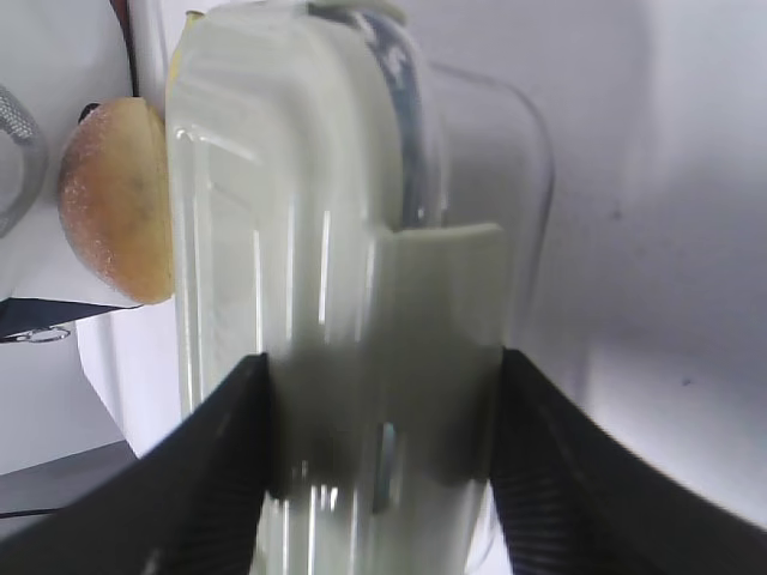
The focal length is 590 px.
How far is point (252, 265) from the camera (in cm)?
11.1
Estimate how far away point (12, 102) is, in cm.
29.6
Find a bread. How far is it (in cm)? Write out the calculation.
Pixel: (113, 179)
Opposite edges: (107, 102), (119, 290)
Apparent size = sqrt((119 - 107)**2 + (290 - 102)**2) = 188 px
Actual size ~ 10.4 cm
Depth = focal length * actual size / apparent size = 590 * 10.4 / 188 = 32.6 cm
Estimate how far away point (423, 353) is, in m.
0.087
